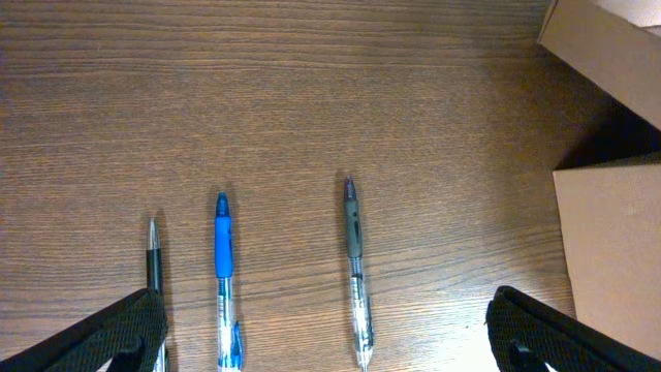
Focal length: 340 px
Question: Would a gripper entering from the right border of the photo reach the box at [600, 32] sooner than one entering from the left border?
Answer: yes

Question: If something struck the box at [600, 32] on its left as seen in the photo, would the box at [600, 32] move toward the edge or the middle of the frame?
Answer: the edge

Question: If someone wants to set a spoon beside the blue pen at [230, 352] on the side opposite the gripper, which side, right or left, in the camera's view should they use?
Answer: left

Question: Seen from the wrist camera, if a straight sideways move brings the gripper against the blue pen at [230, 352], which side of the blue pen at [230, 352], left or right, stays untouched?
Answer: left

